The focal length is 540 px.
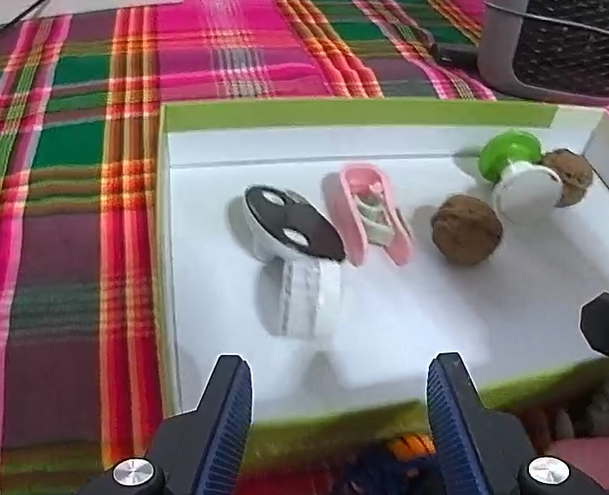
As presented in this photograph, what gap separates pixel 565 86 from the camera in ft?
0.99

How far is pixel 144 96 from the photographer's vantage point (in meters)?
0.28

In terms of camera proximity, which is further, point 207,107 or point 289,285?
point 207,107

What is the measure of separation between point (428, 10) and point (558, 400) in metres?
0.36

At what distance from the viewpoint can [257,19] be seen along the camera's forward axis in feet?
1.20

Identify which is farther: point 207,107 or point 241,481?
point 207,107

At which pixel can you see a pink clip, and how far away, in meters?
[371,211], 0.217 meters

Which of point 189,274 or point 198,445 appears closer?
point 198,445

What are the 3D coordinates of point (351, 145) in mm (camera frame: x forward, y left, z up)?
(251, -22, 48)

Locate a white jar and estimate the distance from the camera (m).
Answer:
(302, 296), 0.171 m

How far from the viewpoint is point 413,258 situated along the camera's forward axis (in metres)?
0.22

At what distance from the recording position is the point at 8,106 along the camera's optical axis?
0.879 ft

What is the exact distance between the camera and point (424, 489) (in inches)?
5.37

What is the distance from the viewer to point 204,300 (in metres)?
0.19

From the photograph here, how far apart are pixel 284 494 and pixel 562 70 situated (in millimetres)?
291

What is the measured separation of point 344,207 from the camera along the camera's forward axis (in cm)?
21.7

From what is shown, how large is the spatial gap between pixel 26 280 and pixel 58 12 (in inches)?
10.25

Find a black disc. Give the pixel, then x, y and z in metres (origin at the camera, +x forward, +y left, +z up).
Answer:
(291, 222), at (0.198, 0.005, 0.009)

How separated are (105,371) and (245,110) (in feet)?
0.40

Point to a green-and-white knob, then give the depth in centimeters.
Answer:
(518, 174), 22.0 centimeters

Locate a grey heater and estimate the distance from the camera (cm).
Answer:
[570, 24], 27.4 cm

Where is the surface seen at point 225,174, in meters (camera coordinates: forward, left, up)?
(0.240, 0.036, 0.033)
